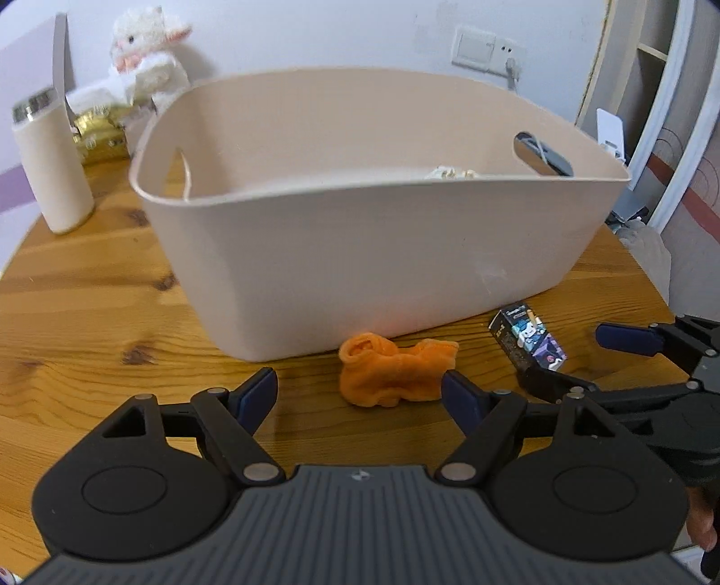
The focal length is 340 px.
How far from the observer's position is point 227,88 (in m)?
0.215

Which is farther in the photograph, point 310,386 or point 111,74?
point 111,74

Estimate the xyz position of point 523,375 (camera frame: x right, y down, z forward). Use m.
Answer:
(0.099, 0.051, 0.181)

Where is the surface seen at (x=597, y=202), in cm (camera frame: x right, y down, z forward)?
(13.8, -5.1, 15.3)

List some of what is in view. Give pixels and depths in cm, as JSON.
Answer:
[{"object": "bin", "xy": [360, 252], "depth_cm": 12.4}]

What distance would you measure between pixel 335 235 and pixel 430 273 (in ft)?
0.180

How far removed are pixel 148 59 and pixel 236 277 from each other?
0.509 m

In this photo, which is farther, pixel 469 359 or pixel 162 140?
pixel 469 359

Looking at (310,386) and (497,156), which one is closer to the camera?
(310,386)

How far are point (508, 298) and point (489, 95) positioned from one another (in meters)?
0.214

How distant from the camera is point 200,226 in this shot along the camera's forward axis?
0.314 feet

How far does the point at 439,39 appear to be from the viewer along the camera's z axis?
19.95 inches

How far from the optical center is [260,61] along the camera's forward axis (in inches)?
19.49

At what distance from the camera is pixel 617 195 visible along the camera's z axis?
158 millimetres

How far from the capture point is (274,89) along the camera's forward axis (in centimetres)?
23.2

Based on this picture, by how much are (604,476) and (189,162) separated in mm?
262

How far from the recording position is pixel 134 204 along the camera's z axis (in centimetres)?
28.6

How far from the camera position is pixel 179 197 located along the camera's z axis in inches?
11.58
